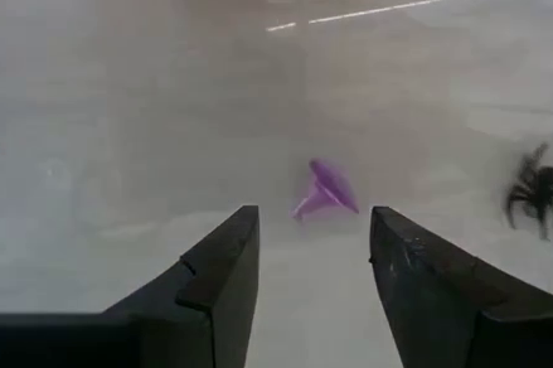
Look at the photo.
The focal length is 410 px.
Does moving the black spider trinket at (541, 189) to the image centre require decreasing its x-coordinate?
yes
To tow the small purple trinket at (325, 192) farther from the black spider trinket at (541, 189), which way should the robot drag it, right or left?
left
